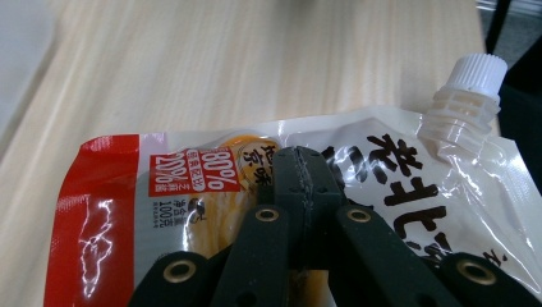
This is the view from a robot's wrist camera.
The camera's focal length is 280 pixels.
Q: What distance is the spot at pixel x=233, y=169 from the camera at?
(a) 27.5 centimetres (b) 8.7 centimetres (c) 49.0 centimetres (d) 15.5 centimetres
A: b
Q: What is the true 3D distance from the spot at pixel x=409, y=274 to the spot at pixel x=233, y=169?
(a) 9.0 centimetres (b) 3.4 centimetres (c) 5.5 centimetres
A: c
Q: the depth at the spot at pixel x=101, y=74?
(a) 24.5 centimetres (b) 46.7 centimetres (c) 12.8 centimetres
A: c
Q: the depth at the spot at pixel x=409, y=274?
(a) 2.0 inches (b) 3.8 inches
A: a
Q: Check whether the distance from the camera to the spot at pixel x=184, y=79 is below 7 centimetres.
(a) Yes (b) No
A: b
